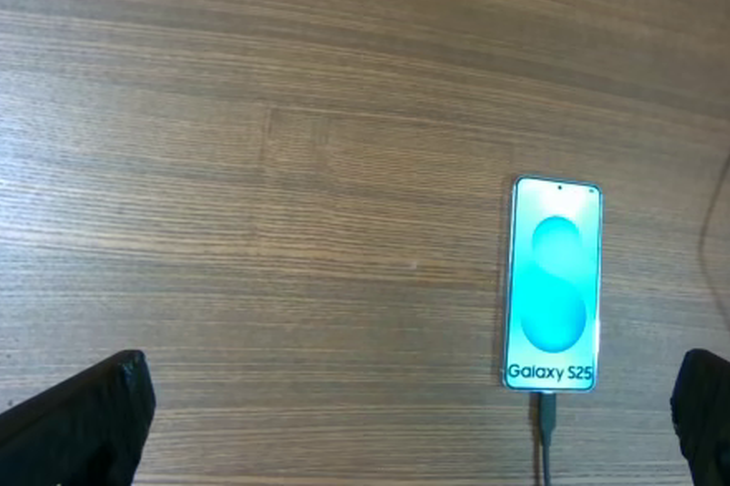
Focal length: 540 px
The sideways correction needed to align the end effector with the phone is ten centimetres to the right.
